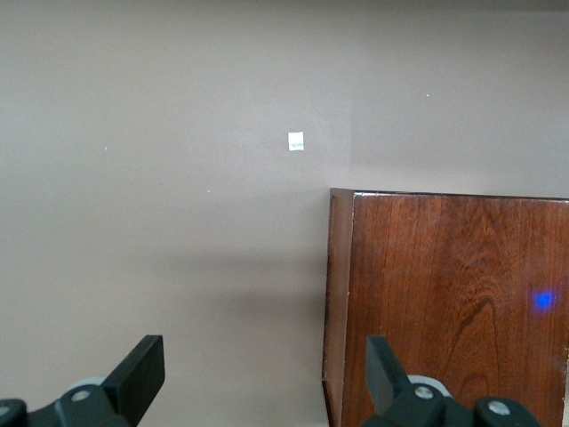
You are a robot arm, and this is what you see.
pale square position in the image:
(297, 140)
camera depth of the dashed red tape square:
not in the image
